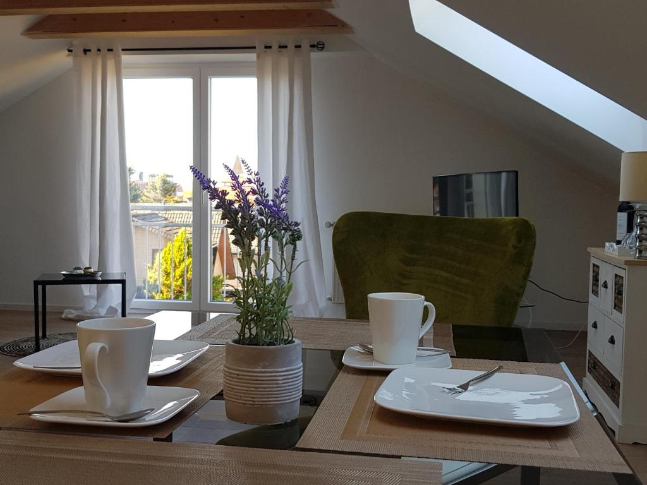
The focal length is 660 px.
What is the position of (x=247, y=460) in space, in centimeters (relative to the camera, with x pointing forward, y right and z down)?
(70, -8, 23)

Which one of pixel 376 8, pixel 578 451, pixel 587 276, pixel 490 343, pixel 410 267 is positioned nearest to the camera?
pixel 578 451

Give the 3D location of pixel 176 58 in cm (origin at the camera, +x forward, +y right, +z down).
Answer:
(526, -118, -148)

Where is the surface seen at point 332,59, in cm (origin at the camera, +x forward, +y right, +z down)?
(521, 7, -146)

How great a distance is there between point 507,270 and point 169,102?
421cm

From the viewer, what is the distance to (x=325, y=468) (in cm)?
69

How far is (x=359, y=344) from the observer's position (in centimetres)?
124

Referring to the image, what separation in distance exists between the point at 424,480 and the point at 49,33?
4.87m

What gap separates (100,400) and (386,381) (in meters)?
0.40

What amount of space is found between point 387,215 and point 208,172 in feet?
11.6

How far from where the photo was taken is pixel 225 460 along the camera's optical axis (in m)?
0.70

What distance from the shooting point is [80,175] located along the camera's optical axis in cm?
527

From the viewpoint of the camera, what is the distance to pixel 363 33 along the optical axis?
14.4ft

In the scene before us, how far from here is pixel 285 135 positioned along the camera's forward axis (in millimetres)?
5016

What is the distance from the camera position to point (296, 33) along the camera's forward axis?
470cm

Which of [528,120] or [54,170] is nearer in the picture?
[528,120]

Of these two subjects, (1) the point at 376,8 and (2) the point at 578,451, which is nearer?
(2) the point at 578,451

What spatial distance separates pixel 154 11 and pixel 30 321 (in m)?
2.57

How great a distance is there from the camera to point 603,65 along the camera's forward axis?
257 cm

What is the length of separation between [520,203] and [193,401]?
14.8ft

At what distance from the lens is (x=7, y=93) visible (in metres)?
5.26

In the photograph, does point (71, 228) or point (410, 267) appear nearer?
point (410, 267)

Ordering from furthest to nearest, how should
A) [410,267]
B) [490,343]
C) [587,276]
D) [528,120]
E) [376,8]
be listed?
1. [587,276]
2. [528,120]
3. [376,8]
4. [410,267]
5. [490,343]
